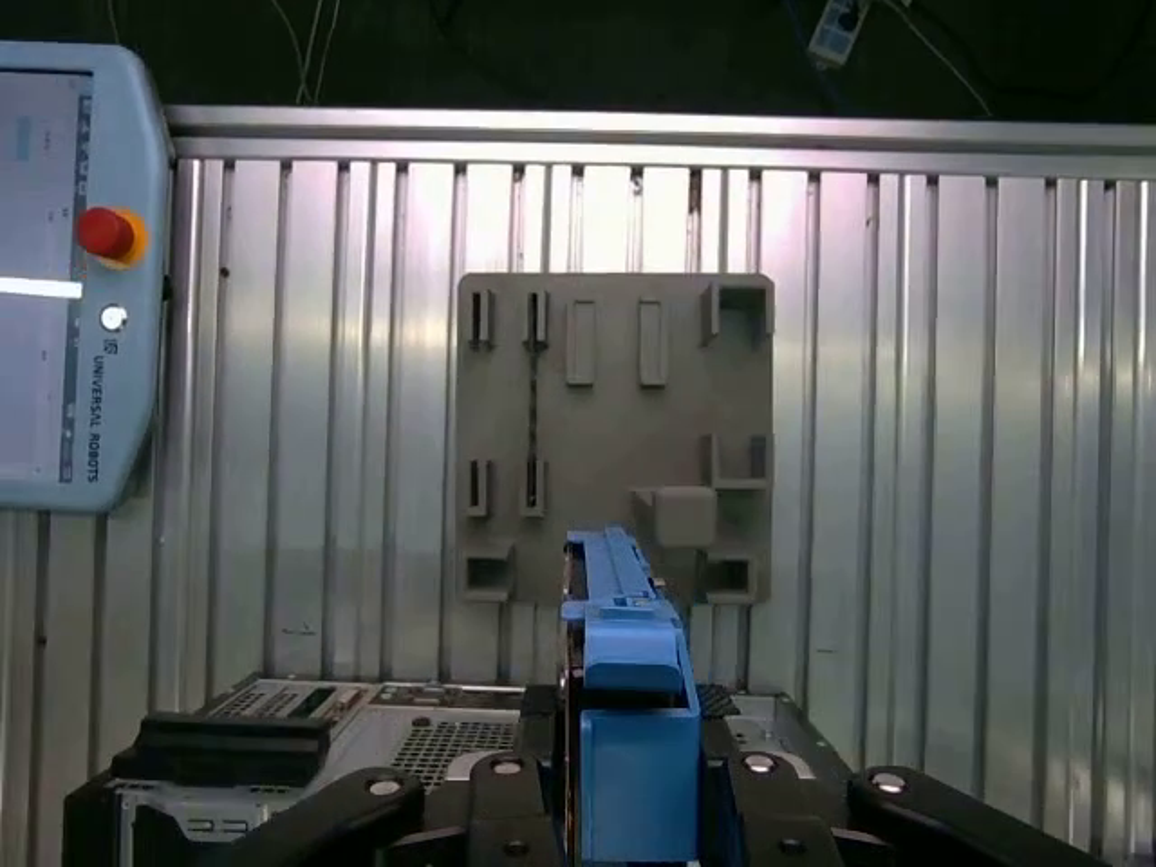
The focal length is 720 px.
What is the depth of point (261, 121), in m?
0.49
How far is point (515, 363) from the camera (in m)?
0.47
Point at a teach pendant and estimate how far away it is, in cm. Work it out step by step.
Position in the image: (64, 271)
Edge pixels: (86, 46), (86, 512)
Size in the image = 512 - 46 = 466 px
Physical size ≈ 29.6 cm
Distance from the camera = focal length × physical size / size in the image = 720 × 29.6 / 466 = 45.7 cm
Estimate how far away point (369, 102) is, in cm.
134.9
